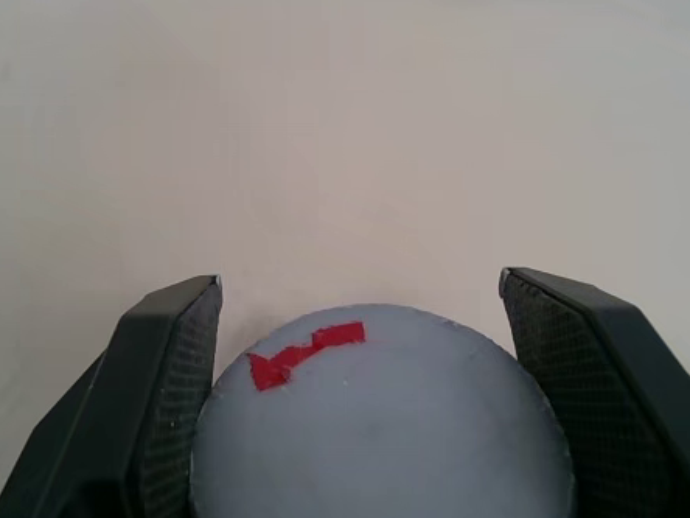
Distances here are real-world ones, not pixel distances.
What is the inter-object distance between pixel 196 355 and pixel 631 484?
5.2 centimetres

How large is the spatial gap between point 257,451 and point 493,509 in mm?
27

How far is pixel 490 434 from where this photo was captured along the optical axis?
7.3cm

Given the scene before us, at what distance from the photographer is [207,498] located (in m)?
0.07

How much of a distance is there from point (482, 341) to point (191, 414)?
0.129 ft

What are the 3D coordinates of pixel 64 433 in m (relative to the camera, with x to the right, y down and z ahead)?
(-0.028, 0.017, 0.060)

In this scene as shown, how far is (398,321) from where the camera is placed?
0.09m

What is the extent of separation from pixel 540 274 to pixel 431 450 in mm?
36

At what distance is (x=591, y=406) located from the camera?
0.07m

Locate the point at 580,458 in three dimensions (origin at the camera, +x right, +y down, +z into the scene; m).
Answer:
(0.027, 0.023, 0.073)

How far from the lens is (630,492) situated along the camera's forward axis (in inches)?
2.45

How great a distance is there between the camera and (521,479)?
69 millimetres

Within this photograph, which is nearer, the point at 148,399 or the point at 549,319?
the point at 148,399

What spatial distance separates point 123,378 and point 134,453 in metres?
0.01

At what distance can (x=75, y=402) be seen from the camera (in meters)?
0.06

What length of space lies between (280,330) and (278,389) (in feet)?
0.03

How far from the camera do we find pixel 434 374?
78mm

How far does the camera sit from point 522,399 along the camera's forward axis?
7.8 centimetres

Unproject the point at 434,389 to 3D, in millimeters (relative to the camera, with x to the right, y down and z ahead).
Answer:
(11, 16, 76)
